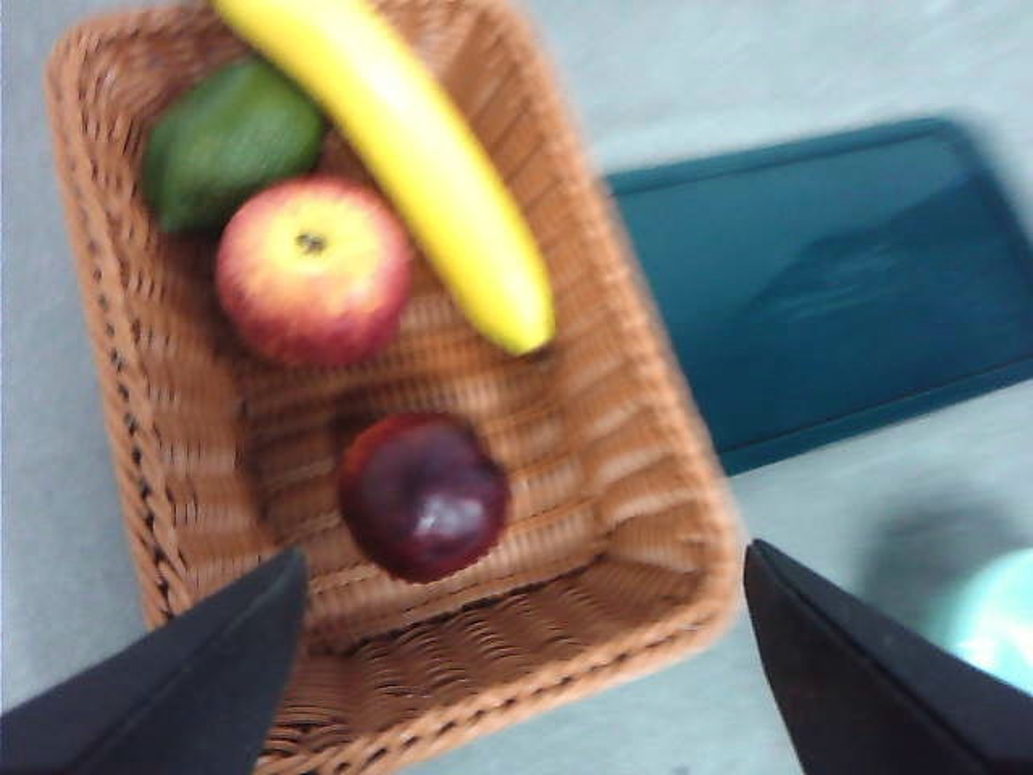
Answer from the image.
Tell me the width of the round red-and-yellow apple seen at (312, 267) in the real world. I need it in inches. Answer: about 2.6 in
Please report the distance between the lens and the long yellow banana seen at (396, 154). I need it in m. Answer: about 0.287 m
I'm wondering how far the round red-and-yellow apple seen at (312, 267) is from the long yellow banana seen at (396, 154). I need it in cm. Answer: about 6.5 cm
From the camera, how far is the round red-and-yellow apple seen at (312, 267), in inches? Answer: about 9.9 in
